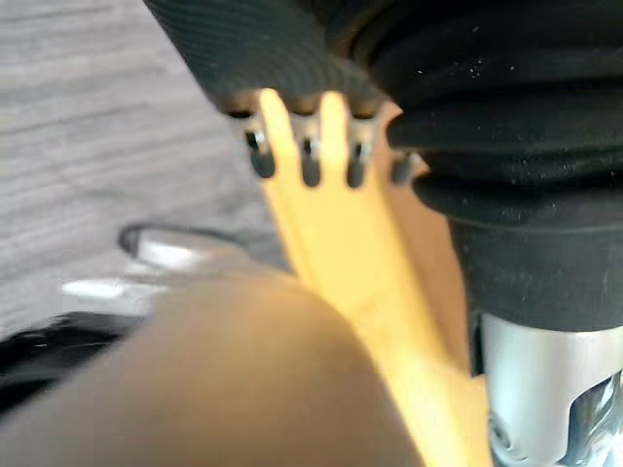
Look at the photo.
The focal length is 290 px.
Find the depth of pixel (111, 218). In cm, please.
Approximately 48.5 centimeters
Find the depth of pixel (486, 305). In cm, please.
Approximately 7.7 centimeters
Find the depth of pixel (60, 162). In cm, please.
Approximately 46.8 centimeters
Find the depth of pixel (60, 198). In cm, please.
Approximately 46.5 centimeters
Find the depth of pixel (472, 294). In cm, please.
Approximately 7.9 centimeters
